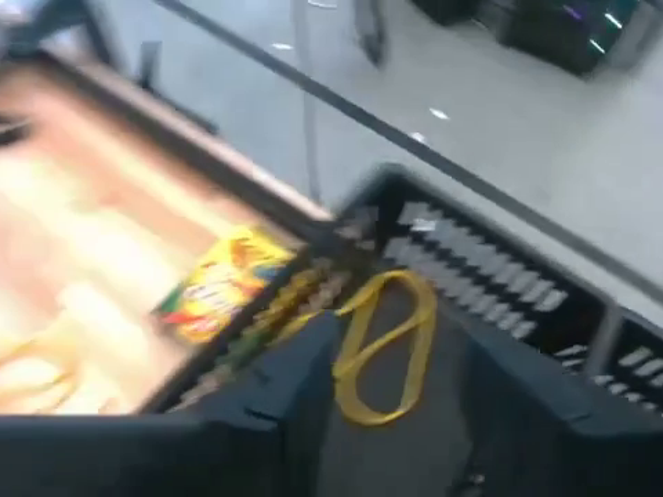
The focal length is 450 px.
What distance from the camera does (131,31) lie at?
71.65 inches

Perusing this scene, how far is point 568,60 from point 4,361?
91.40 inches

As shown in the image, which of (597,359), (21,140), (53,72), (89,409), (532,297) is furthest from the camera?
(53,72)

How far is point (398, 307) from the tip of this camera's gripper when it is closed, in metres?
0.107

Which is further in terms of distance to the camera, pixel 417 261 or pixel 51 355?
pixel 51 355

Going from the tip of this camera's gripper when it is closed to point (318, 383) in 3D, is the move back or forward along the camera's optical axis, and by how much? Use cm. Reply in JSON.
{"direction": "back", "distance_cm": 2.7}

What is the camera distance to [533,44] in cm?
201.5

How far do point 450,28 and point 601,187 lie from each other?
1028mm

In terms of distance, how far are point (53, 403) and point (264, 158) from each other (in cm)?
128.6

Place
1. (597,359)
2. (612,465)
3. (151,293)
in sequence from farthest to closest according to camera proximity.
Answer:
(151,293), (597,359), (612,465)

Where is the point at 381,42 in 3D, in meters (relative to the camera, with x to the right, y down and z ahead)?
(0.212, -0.856, 1.845)

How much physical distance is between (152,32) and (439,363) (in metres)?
2.013

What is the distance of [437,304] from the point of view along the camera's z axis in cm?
21.5

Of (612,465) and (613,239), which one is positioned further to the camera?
(613,239)

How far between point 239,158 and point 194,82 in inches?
56.94

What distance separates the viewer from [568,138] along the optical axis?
1.731 metres

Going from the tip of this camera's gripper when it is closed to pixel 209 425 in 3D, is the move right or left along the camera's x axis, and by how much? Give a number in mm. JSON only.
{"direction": "left", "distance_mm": 28}

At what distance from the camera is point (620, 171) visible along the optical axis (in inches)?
65.23

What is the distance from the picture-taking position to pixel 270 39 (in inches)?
74.00

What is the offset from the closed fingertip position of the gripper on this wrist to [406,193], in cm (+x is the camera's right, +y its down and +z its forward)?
(1.6, -4.4, 8.8)

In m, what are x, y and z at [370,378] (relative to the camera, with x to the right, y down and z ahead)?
(0.018, 0.058, 0.196)

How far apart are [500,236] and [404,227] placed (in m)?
0.045

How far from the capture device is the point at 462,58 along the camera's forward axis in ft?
6.379

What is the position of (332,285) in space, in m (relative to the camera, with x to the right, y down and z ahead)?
(0.001, 0.016, 0.201)

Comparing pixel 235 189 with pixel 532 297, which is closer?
pixel 532 297

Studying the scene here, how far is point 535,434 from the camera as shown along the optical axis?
0.065 meters

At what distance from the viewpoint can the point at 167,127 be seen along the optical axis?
42.5 centimetres
